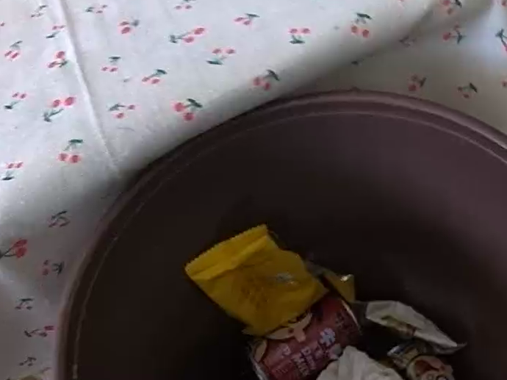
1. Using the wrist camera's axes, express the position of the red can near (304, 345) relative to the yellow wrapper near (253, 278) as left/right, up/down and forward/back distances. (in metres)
Right by 0.038 m; down by 0.055 m; forward by 0.047 m
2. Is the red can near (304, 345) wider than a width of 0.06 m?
Nope
